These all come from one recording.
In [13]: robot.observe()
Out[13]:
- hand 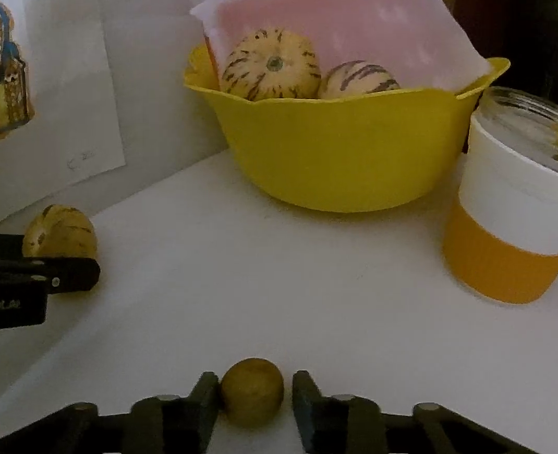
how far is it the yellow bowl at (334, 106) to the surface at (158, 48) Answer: Just about 16.3 centimeters.
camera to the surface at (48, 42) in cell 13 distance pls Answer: I'd say 19.4 centimeters.
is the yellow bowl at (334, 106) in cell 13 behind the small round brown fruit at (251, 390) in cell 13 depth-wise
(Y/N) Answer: Y
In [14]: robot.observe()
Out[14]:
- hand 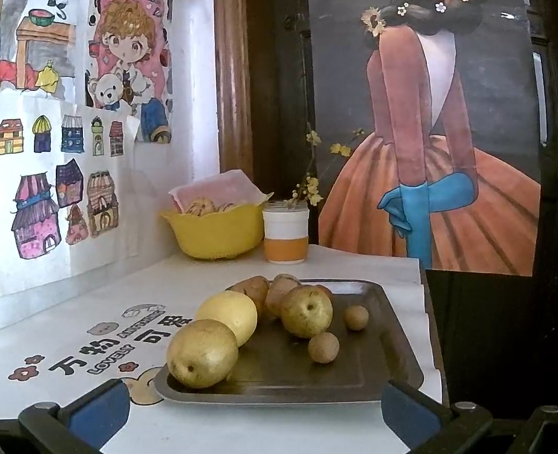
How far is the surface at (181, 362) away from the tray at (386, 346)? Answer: Roughly 18.8 centimeters in a straight line.
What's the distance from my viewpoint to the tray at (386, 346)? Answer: Its depth is about 34.3 centimeters.
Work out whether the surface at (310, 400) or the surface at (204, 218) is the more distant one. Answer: That's the surface at (204, 218).
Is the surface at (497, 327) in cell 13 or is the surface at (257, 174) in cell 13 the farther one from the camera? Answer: The surface at (257, 174) in cell 13 is more distant.
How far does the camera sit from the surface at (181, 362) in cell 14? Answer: About 27.2 centimeters.
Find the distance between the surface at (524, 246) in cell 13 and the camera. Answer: Close to 17.3 centimeters.
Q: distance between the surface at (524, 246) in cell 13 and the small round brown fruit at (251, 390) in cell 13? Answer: Estimated: 15.2 centimeters.
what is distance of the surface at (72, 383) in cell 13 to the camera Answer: The camera is 15.9 centimeters from the surface at (72, 383) in cell 13.
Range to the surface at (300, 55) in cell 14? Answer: Somewhere near 98.7 centimeters.
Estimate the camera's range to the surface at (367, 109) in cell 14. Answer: Roughly 95.5 centimeters from the viewpoint.
